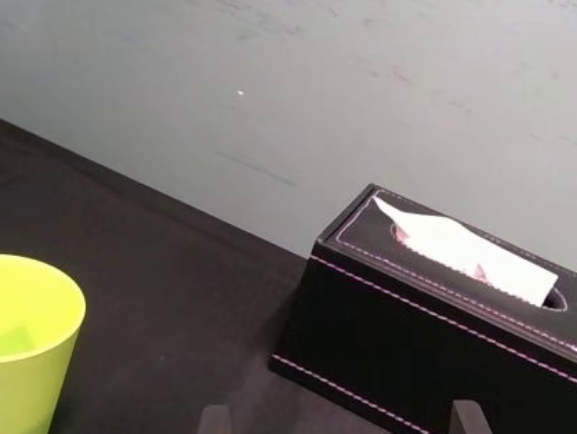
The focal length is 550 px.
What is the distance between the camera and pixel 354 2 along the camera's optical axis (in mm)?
643

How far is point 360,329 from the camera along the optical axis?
30.0 centimetres

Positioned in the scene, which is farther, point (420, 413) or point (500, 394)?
point (420, 413)

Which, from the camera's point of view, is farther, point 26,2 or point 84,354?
point 26,2

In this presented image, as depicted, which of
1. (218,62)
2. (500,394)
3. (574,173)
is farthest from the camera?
(218,62)

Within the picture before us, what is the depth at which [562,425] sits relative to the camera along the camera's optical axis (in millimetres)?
272

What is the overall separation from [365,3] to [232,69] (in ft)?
0.624

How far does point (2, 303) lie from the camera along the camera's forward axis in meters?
0.229

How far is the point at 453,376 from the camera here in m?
0.287

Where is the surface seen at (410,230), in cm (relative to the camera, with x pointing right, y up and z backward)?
(7.6, -0.8, -33.6)

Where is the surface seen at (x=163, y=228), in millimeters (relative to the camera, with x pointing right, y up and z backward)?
(-101, -10, -445)

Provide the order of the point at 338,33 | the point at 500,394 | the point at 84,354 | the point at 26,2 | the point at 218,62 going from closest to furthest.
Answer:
the point at 500,394, the point at 84,354, the point at 338,33, the point at 218,62, the point at 26,2

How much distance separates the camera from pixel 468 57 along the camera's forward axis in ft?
2.017

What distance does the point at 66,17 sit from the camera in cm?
79.1

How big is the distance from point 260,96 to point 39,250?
41.2 centimetres

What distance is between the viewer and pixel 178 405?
11.35 inches

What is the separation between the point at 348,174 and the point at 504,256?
0.403m

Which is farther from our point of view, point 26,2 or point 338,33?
point 26,2

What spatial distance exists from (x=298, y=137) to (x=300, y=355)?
17.22 inches

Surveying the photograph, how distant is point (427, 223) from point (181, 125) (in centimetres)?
51.1

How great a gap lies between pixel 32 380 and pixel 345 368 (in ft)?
0.577

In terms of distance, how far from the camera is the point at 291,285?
0.427 meters

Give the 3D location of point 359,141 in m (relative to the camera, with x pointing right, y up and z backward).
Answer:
(0.090, 0.094, -0.690)
